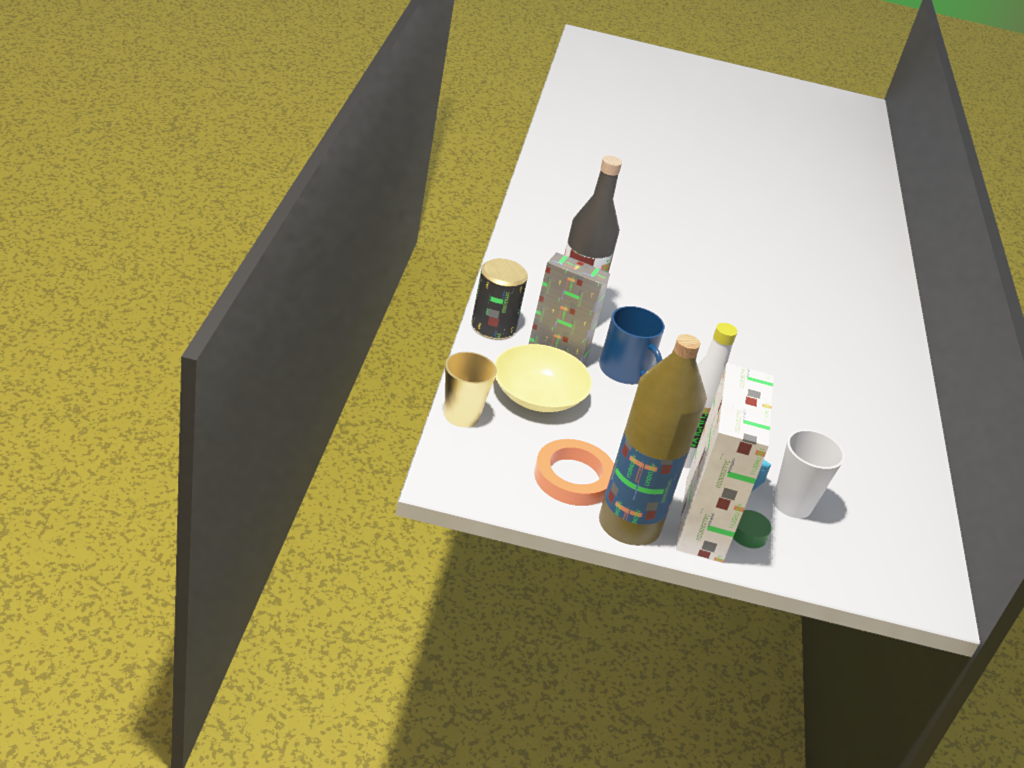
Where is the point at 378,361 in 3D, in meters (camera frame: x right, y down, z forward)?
(-0.323, -0.054, 3.102)

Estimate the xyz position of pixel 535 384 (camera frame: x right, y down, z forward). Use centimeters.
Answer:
(3.6, 0.1, 195.4)

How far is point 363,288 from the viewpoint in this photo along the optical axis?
2.806 meters

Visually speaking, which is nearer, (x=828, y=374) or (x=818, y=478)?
(x=818, y=478)

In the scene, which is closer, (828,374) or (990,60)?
(828,374)

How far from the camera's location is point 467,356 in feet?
6.052

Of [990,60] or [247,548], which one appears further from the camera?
[990,60]

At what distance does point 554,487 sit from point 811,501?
1.199 feet

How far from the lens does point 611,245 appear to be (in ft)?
6.524

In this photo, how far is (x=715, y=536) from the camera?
169.9 cm

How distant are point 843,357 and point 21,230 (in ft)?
7.027

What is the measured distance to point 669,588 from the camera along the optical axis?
267.4cm

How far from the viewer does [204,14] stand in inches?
175.90

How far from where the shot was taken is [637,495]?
1.667 meters

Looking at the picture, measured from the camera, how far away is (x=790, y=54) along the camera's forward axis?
16.885 ft

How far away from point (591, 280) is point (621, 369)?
6.43 inches

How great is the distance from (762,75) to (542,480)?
5.468 ft
